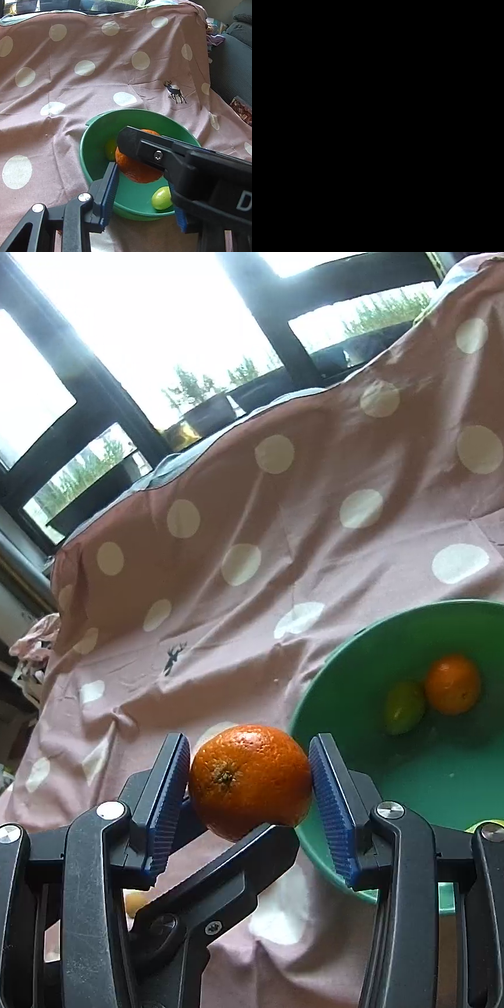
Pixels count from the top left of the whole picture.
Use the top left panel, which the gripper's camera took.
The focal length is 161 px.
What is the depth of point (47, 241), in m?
0.050
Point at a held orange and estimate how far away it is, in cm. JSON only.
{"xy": [138, 170], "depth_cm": 10.6}
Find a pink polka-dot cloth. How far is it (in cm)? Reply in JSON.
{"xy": [39, 81], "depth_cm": 37.7}
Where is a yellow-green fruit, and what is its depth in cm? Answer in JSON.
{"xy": [161, 198], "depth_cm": 23.5}
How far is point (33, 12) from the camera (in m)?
0.741
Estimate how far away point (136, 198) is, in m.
0.254
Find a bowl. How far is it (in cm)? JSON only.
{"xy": [92, 136], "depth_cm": 25.0}
